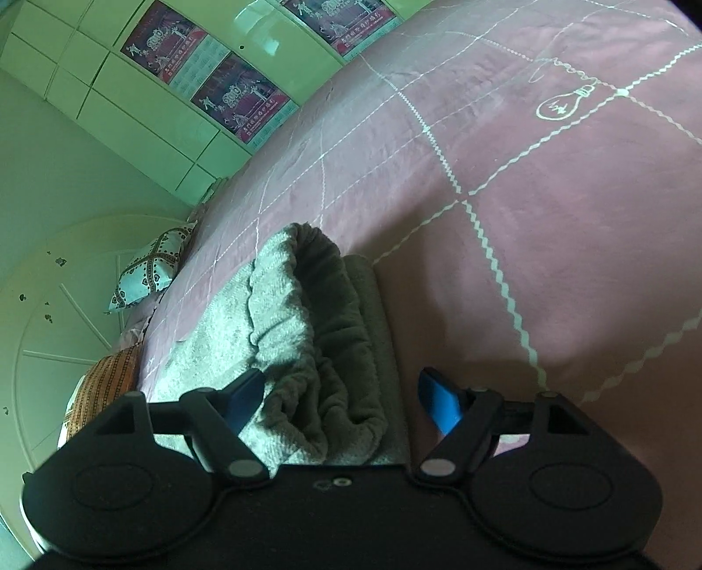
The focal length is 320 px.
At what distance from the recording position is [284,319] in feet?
0.506

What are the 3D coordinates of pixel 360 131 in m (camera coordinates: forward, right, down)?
(0.413, 0.024, -0.229)

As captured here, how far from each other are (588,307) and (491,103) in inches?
8.57

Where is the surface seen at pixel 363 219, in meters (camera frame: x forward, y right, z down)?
(0.279, 0.017, -0.067)

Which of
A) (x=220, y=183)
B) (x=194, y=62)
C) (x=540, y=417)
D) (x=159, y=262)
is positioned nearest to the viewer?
(x=540, y=417)

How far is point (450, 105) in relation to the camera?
27.7 cm

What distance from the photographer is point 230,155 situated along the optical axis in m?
1.747

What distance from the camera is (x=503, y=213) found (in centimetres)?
16.4

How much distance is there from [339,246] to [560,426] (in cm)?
23.8

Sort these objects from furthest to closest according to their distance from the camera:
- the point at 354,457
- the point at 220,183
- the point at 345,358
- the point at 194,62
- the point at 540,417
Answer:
the point at 220,183, the point at 194,62, the point at 345,358, the point at 354,457, the point at 540,417

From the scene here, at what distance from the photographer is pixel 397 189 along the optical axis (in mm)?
268

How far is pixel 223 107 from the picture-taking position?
5.009ft

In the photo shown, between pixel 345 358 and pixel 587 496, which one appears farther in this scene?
pixel 345 358

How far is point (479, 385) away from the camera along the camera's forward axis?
126mm

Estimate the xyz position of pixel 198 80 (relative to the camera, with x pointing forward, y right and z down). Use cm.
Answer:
(139.0, -79.9, -119.4)

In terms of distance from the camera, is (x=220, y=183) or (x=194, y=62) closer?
(x=194, y=62)

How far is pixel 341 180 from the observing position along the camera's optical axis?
14.35 inches

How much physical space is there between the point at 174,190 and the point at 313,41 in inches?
50.08

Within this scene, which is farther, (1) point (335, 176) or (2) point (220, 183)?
(2) point (220, 183)

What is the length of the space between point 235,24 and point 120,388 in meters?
1.718

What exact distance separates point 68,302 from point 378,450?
1498 mm

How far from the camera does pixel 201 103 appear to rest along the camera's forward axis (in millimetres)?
1490

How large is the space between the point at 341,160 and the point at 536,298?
33.8 cm
